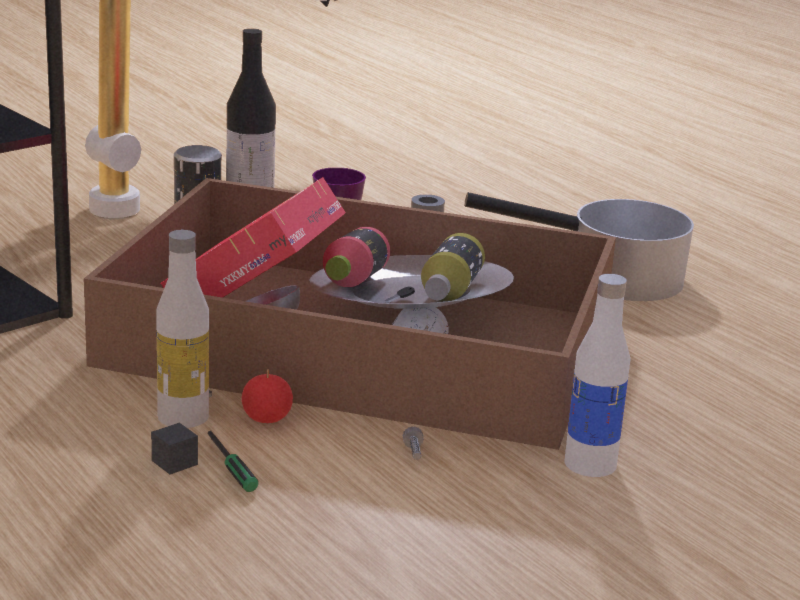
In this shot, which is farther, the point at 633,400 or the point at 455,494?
the point at 633,400

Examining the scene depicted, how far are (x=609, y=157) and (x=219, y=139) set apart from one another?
71.5 cm

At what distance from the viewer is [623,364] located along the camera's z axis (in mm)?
1655

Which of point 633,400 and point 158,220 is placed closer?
point 633,400

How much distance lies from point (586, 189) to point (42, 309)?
1.015 meters

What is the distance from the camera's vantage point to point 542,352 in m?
1.717

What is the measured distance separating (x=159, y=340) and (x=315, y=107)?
1.308 m

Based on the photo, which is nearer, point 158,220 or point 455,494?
point 455,494

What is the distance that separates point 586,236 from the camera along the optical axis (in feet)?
6.773

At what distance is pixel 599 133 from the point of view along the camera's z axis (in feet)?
9.513

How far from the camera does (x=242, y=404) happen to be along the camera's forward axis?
69.71 inches

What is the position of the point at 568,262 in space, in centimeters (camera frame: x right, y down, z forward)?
(23.3, -5.2, 208.6)

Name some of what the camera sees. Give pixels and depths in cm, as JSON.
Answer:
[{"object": "block", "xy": [174, 448], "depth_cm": 165.1}]

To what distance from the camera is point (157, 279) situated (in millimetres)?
2046

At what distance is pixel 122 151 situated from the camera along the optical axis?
7.596 ft

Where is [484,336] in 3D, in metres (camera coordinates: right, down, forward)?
(0.114, 0.049, 2.024)

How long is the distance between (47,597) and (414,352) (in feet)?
1.724

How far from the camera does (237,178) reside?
7.637ft
